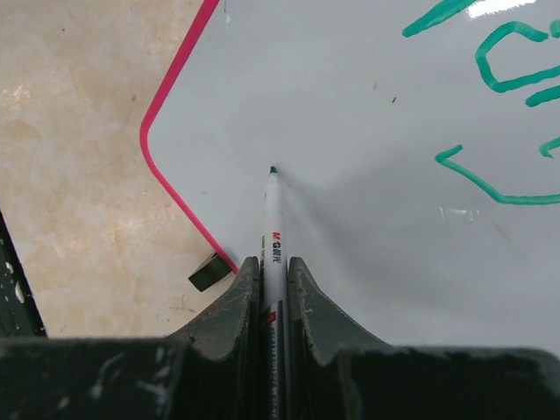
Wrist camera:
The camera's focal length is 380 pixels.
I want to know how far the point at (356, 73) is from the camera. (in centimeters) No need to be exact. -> ~14 cm
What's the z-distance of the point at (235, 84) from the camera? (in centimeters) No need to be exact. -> ~17 cm
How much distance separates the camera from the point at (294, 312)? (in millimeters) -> ~90 mm
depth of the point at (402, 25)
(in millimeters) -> ~124 mm
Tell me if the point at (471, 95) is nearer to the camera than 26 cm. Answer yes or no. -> Yes
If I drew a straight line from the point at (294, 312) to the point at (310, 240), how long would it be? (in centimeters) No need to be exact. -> ~10 cm
